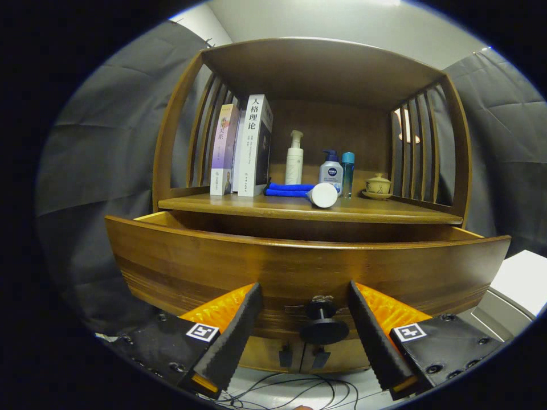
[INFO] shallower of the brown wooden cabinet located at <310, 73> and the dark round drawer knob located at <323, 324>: the dark round drawer knob
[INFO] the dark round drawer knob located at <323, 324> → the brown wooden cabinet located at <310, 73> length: 56.9 cm
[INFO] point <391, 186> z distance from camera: 51.8 cm
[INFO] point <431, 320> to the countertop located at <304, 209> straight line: 21.8 cm
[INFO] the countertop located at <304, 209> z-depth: 25.6 cm
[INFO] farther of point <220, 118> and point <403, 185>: point <403, 185>
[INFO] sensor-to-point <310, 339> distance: 10.3 cm
